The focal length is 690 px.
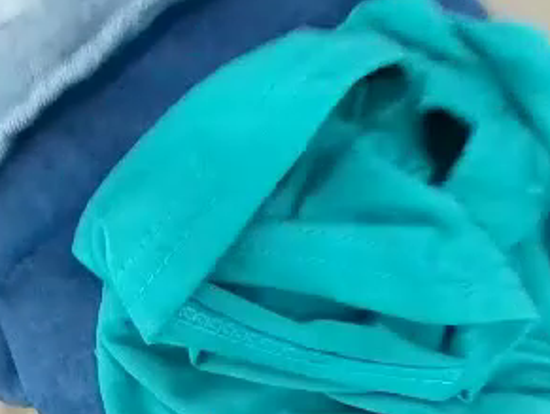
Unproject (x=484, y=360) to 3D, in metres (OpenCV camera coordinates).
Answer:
(0.057, 0.041, 0.176)

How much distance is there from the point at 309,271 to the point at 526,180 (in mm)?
70

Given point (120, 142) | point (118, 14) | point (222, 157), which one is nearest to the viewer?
point (222, 157)

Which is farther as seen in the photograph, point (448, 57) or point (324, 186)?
point (448, 57)

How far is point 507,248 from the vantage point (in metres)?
0.18

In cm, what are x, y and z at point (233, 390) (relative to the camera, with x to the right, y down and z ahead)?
(-1.2, 5.3, 19.3)

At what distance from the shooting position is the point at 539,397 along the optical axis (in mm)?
181

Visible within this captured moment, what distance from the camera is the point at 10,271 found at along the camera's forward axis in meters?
0.21

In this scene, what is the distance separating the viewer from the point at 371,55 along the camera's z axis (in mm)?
158

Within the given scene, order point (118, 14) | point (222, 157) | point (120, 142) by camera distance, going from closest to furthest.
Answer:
point (222, 157), point (118, 14), point (120, 142)

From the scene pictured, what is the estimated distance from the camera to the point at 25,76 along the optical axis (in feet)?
0.60

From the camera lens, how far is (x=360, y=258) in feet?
0.51

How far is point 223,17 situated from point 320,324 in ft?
0.35

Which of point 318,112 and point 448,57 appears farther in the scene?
point 448,57

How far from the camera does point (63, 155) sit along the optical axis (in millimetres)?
201

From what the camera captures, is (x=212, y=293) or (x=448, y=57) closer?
(x=212, y=293)

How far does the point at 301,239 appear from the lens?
0.15 meters

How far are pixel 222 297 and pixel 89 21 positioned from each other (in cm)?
9.0

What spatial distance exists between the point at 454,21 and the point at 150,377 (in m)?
0.14

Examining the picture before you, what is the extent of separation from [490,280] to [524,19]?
0.15 meters

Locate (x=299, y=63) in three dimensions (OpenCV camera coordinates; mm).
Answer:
(6, -33, 154)

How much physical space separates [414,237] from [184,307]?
0.06m

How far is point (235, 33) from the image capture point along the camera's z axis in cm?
21.4
